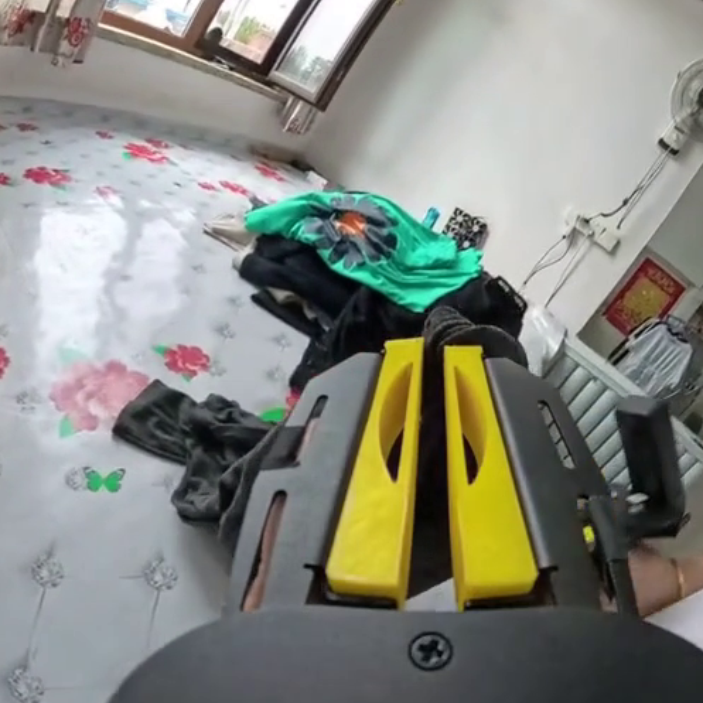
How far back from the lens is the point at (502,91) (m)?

It's roughly 1.866 metres from the lens.

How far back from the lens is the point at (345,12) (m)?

It's roughly 1.834 metres from the lens.

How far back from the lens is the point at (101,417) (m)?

It's roughly 0.485 metres from the lens.

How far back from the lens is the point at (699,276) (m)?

It's roughly 1.672 metres from the lens.

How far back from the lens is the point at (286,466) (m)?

It's roughly 0.085 metres from the lens.

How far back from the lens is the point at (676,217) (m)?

It's roughly 1.650 metres from the lens.

